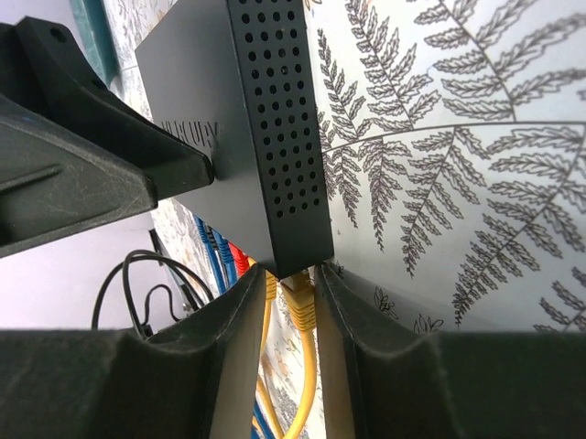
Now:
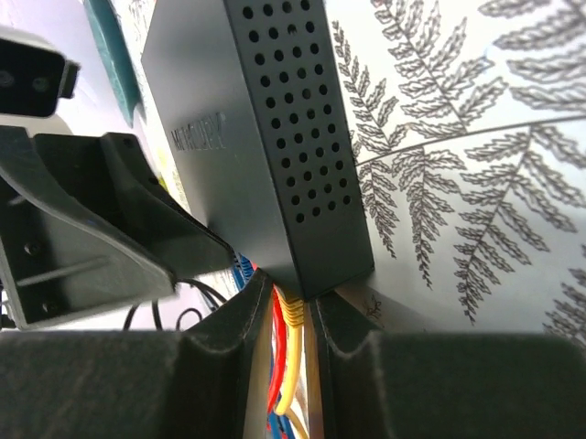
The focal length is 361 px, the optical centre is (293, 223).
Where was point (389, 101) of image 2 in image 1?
[359, 100]
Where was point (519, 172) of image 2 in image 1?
[446, 160]
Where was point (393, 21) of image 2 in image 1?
[365, 37]
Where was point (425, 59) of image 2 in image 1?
[386, 70]
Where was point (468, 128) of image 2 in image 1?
[414, 125]
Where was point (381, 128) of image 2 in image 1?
[351, 120]
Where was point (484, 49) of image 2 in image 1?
[427, 69]
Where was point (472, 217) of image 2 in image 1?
[415, 193]
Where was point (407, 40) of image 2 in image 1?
[375, 54]
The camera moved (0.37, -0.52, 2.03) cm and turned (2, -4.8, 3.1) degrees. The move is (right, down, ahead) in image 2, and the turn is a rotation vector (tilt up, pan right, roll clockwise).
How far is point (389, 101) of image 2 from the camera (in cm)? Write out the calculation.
Same point in image 1: (359, 100)
Lens distortion: small
With the camera's turn undone = (359, 100) rotated by (-2, 4.8, -3.1) degrees = (383, 108)
Disparity in y = 108 - 101 = 7 px, too small to triangulate
Depth by eye ≈ 8.0 cm
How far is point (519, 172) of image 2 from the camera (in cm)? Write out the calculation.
Same point in image 1: (446, 160)
Lens distortion: small
With the camera's turn undone = (446, 160) rotated by (-2, 4.8, -3.1) degrees = (479, 161)
Disparity in x = 479 - 519 = -40 px
Pixels from centre = 479 - 293 = 186 px
Depth = (focal length * move right - pixels from centre * move ahead) / disparity = (361 * 0.37 - 186 * 2.03) / (-40) = (133.57 - 377.58) / (-40) = -244.01 / (-40) = 6.1 cm
